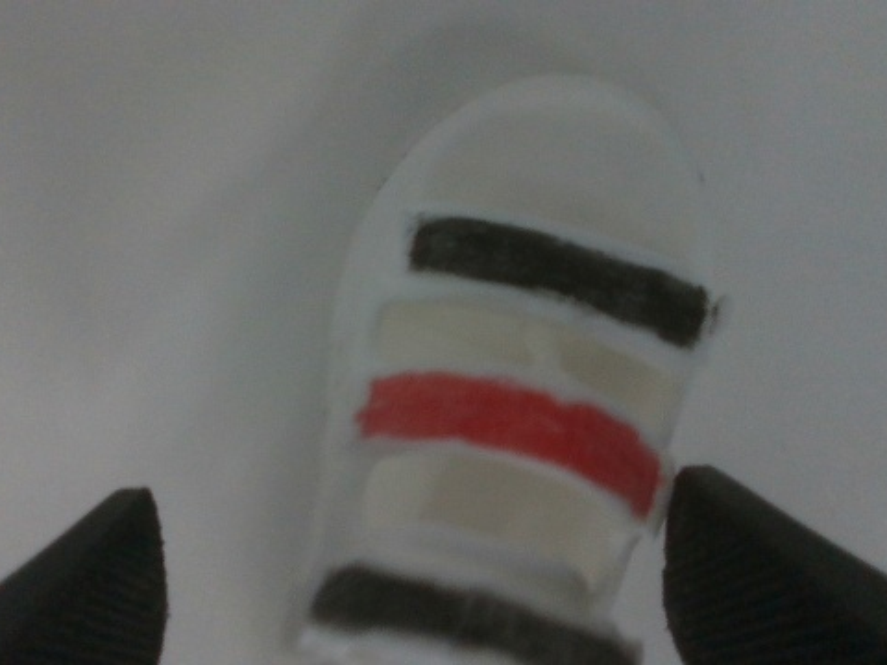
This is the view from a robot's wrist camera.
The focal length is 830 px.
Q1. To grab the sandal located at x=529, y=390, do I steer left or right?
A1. To reach the sandal located at x=529, y=390, the hand has to go right.

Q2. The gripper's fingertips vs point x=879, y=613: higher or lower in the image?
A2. The gripper's fingertips are higher in the image.

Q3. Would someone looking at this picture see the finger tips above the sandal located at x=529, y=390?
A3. No.

